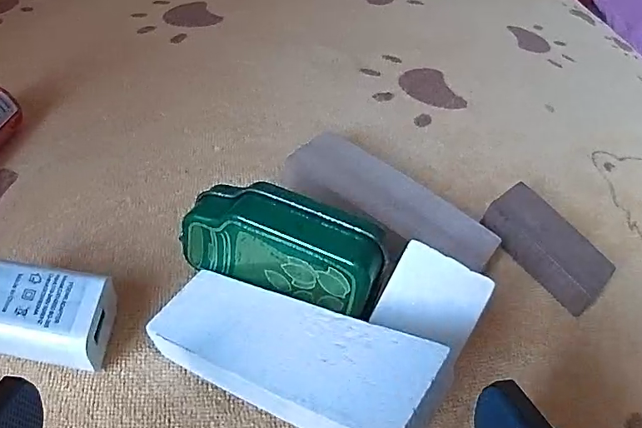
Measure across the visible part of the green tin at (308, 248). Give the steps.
Physical size: about 6.4 cm
Edges: (188, 212), (381, 271)
Apparent size = sqrt((381 - 188)^2 + (271 - 212)^2) = 202 px
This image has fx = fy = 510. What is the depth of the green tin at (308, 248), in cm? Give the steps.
Depth = focal length * physical size / apparent size = 510 * 6.4 / 202 = 16.2 cm
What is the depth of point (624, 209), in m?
0.221
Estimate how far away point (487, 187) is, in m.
0.226
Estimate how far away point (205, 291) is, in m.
0.162
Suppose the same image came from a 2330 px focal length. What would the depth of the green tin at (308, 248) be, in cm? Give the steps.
Depth = focal length * physical size / apparent size = 2330 * 6.4 / 202 = 73.8 cm
